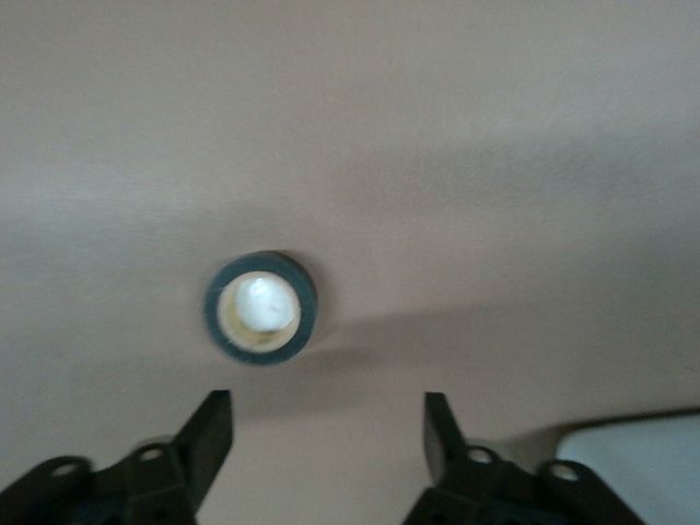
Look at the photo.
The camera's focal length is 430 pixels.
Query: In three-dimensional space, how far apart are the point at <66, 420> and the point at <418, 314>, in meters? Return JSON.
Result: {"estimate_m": 0.189}
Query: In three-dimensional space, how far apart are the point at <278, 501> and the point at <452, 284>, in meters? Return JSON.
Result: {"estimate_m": 0.149}
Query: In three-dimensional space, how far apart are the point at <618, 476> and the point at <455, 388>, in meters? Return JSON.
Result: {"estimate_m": 0.078}
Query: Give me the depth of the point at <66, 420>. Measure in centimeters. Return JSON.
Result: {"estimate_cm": 21.7}
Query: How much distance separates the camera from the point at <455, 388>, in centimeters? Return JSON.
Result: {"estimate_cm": 21.6}
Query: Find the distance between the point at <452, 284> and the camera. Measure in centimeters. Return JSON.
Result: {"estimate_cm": 20.6}
